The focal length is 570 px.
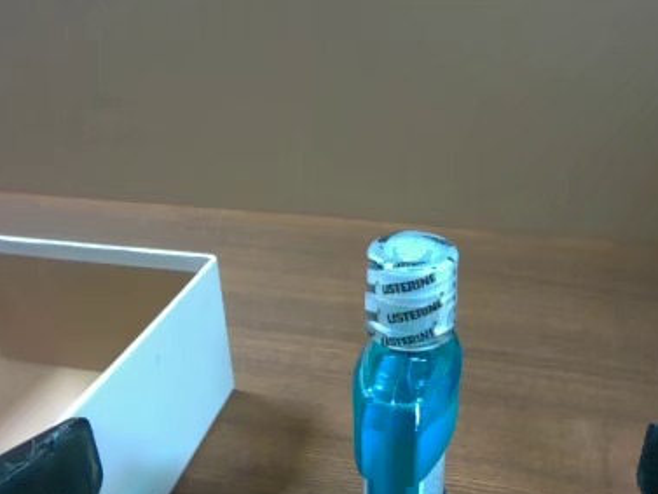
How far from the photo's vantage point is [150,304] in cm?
37.6

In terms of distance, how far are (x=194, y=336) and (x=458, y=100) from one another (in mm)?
364

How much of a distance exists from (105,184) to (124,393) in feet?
1.651

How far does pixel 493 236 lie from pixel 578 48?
8.06 inches

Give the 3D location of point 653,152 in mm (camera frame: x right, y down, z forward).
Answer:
(321, -93, 529)

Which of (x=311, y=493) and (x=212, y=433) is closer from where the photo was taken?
(x=311, y=493)

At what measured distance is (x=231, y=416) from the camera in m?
0.373

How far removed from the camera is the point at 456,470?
0.322 meters

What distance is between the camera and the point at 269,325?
465mm

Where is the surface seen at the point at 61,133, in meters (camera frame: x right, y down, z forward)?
(-0.312, -0.134, 0.696)

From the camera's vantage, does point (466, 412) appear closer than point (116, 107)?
Yes

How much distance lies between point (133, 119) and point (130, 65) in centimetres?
6.1

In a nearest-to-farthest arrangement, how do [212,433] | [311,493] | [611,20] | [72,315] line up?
[311,493] → [212,433] → [72,315] → [611,20]

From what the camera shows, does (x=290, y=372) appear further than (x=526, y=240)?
No

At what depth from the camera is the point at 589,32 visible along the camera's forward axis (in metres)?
0.494

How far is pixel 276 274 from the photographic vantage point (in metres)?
0.540

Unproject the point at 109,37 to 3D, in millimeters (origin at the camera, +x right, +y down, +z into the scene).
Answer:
(-232, -223, 621)

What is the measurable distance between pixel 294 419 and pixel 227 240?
28.4 cm

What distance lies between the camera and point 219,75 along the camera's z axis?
61.0cm

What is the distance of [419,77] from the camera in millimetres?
555

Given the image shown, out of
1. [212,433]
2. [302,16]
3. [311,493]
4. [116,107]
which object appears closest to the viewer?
[311,493]

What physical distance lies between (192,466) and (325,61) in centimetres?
40.0

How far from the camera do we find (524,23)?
50.6cm
